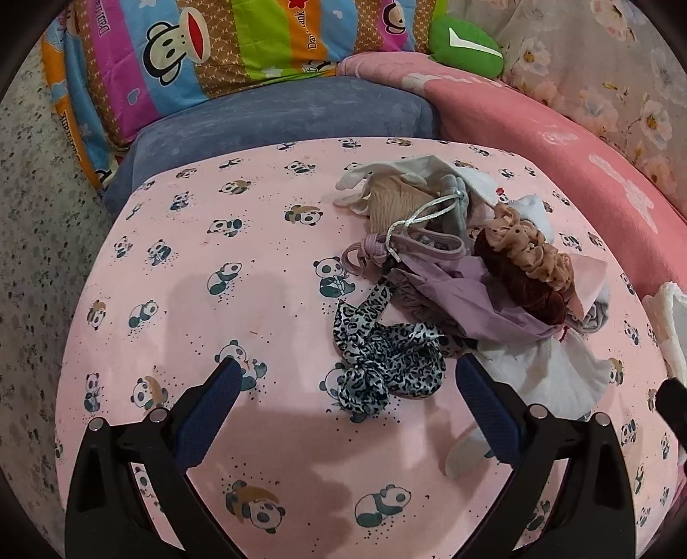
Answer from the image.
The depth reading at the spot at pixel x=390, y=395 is 14 centimetres.
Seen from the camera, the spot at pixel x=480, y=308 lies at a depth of 13 centimetres.
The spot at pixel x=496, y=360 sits 14 centimetres from the camera.
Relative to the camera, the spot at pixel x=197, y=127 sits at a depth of 38 centimetres.
